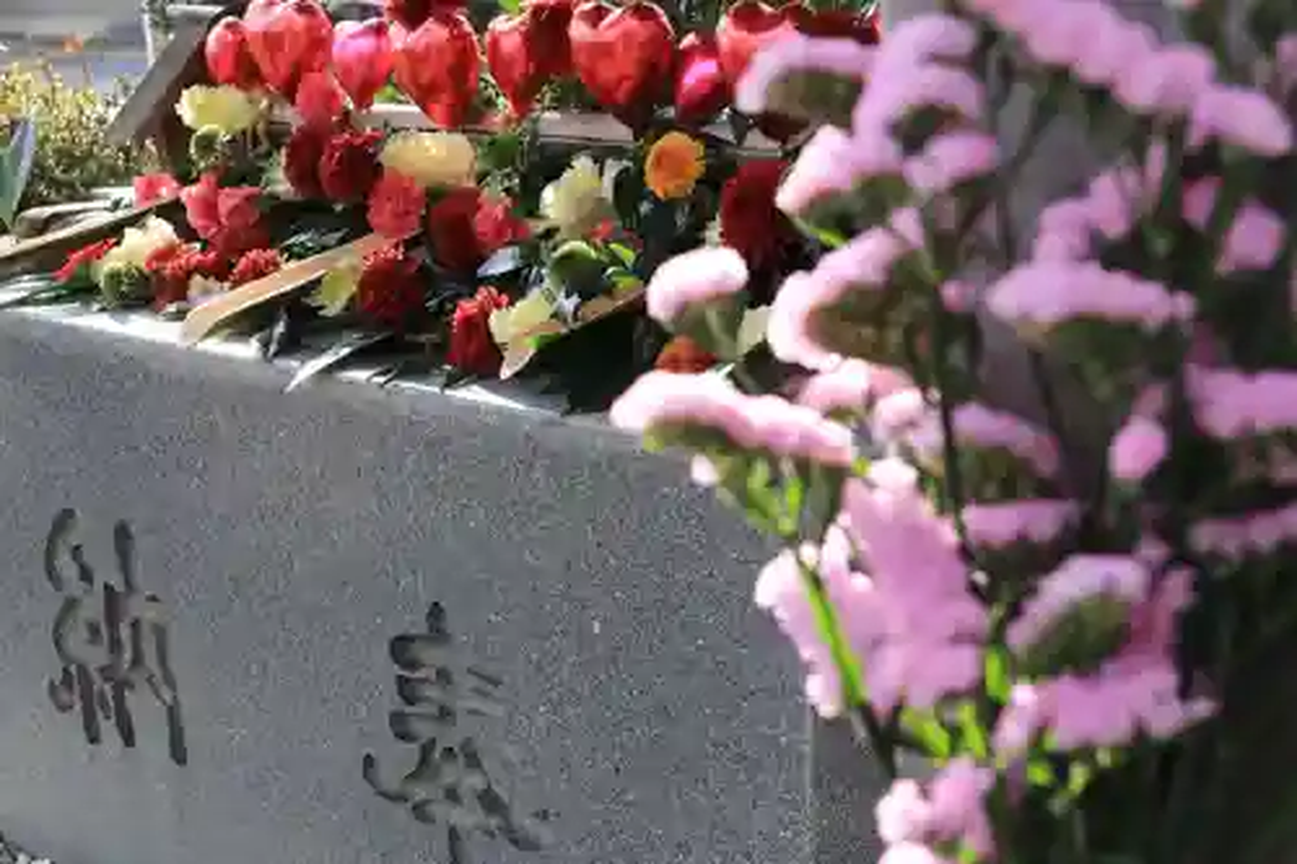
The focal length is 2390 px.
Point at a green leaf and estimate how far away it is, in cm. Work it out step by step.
Pixel: (338, 356)
Edge pixels: (286, 387), (390, 333)
Size in the image = sqrt((390 - 286)**2 + (387 - 333)**2) = 117 px
Actual size ~ 8.1 cm
Distance from the camera = focal length * actual size / size in the image = 2390 * 8.1 / 117 = 165.5 cm
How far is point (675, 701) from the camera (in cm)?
148.0
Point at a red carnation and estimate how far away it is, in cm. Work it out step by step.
Pixel: (756, 214)
Edge pixels: (750, 162), (761, 268)
Size in the image = sqrt((761 - 750)**2 + (268 - 162)**2) = 107 px
Actual size ~ 6.6 cm
Distance from the camera = focal length * actual size / size in the image = 2390 * 6.6 / 107 = 147.4 cm
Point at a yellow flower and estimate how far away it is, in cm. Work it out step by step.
Pixel: (431, 159)
Edge pixels: (385, 149), (475, 167)
Size in the image = sqrt((475 - 385)**2 + (167 - 149)**2) = 92 px
Actual size ~ 6.6 cm
Distance from the camera = focal length * actual size / size in the image = 2390 * 6.6 / 92 = 171.5 cm
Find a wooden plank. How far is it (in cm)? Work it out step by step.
Pixel: (273, 286)
Edge pixels: (182, 330), (385, 237)
Size in the image = sqrt((385 - 182)**2 + (330 - 237)**2) = 223 px
Actual size ~ 16.0 cm
Distance from the camera = focal length * actual size / size in the image = 2390 * 16.0 / 223 = 171.5 cm
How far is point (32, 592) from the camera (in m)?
1.937
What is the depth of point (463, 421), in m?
1.549
